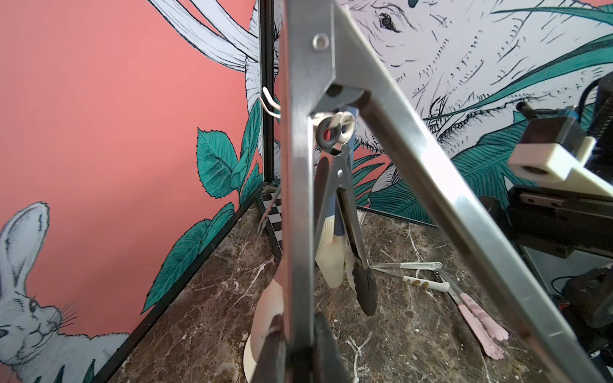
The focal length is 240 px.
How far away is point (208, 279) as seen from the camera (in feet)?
1.74

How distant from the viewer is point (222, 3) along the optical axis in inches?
20.11

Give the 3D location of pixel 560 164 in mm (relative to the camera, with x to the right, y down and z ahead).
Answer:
(202, -20, 202)

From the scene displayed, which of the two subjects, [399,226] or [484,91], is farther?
[399,226]

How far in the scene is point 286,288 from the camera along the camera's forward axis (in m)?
0.07

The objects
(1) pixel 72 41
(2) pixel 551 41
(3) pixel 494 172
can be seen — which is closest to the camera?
(1) pixel 72 41

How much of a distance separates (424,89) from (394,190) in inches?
11.62

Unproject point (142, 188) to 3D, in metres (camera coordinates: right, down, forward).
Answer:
(-0.295, -0.006, 0.418)

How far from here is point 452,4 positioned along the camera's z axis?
1.744 feet

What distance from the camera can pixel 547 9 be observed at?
0.49 meters

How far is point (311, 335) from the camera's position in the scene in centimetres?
7.3

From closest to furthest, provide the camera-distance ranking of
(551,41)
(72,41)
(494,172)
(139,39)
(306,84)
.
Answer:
(306,84) → (72,41) → (139,39) → (551,41) → (494,172)

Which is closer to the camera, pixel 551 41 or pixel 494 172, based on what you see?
pixel 551 41

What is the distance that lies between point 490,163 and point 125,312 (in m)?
0.90

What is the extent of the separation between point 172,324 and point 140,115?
36.2cm

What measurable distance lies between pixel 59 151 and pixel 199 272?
13.50 inches

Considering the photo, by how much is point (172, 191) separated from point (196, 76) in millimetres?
229

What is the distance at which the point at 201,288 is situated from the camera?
0.52 metres

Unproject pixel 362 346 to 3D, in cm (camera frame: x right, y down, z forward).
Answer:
(10.1, 26.7, 45.3)

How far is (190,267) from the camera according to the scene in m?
0.58

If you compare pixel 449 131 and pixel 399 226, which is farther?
pixel 399 226

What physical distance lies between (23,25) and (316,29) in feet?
1.23

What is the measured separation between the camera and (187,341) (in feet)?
1.41
